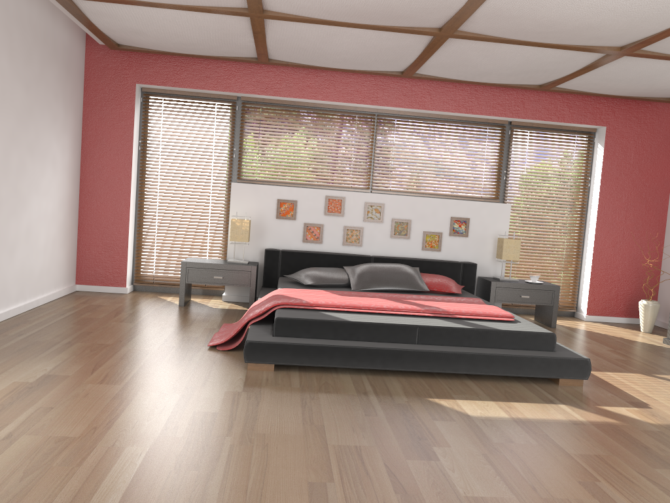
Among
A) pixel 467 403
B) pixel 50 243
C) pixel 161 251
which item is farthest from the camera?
pixel 161 251

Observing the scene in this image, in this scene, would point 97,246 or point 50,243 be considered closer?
point 50,243

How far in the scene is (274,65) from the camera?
19.2 feet

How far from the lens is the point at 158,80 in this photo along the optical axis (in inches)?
227

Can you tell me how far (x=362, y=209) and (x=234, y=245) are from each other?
1.34m

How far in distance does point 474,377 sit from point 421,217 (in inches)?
100

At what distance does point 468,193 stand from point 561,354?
9.40 feet

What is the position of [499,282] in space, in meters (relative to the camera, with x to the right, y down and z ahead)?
(1.61, 0.30, 5.67)

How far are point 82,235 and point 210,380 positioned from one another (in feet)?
10.8

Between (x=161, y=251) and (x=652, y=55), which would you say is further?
(x=161, y=251)

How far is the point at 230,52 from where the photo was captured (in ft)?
17.3

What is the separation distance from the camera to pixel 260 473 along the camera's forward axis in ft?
7.18

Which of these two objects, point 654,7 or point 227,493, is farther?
point 654,7

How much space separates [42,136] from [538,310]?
4.98 meters

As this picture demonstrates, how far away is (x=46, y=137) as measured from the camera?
492 cm

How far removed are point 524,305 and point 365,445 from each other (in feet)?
14.5

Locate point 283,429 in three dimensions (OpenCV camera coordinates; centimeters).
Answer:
(-23, 81, 263)

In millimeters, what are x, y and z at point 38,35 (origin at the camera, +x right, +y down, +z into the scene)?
(-2370, -1726, 4644)

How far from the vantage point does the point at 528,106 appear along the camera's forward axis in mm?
6105

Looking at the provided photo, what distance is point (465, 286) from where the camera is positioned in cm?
590

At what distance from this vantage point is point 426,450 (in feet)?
8.26

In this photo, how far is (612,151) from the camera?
622cm

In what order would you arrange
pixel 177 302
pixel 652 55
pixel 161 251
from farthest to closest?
1. pixel 161 251
2. pixel 177 302
3. pixel 652 55
